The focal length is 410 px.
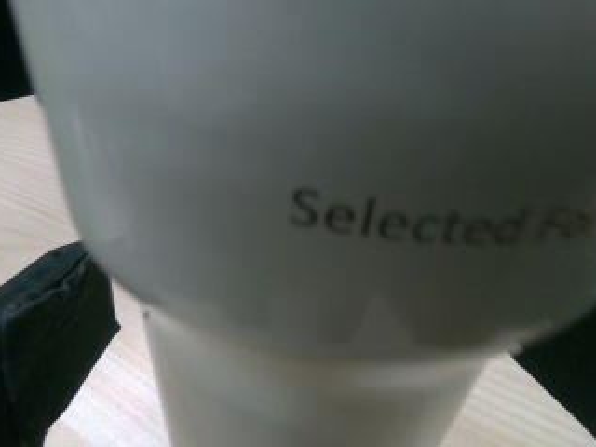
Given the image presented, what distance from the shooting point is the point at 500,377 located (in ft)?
0.748

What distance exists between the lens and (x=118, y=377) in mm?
195

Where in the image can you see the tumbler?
(336, 187)

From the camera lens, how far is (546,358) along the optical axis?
0.269ft

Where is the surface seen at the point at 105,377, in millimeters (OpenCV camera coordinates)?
(-97, 77, 194)

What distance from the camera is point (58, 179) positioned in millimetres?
345

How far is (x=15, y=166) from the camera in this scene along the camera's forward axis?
356 mm

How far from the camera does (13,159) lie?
367mm

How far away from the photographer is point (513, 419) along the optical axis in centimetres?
20.7

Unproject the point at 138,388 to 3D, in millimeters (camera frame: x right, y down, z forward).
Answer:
(-78, 81, 192)

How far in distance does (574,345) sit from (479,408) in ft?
0.511

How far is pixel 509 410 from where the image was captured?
0.694 feet
